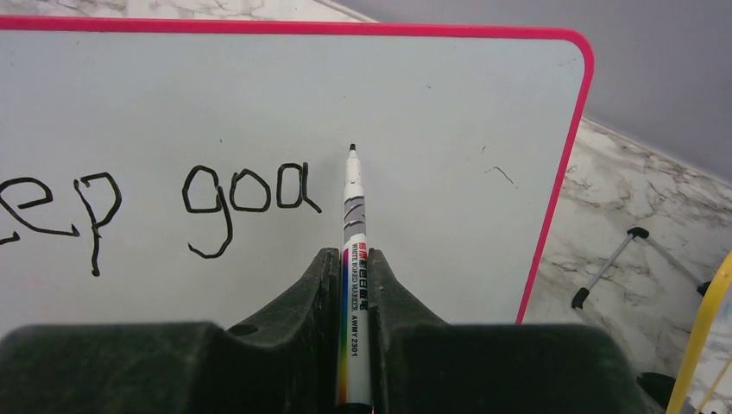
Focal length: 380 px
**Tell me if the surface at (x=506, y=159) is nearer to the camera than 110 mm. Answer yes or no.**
No.

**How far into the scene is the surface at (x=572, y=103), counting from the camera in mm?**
The depth is 227 mm.

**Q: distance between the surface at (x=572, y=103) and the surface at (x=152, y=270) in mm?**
~278 mm

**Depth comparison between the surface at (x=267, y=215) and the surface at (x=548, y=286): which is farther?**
The surface at (x=548, y=286) sits farther back.

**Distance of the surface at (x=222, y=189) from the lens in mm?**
I'd say 214 mm.

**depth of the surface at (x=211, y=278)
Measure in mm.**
It's 240 mm away.

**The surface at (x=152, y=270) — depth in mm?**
Roughly 230 mm.

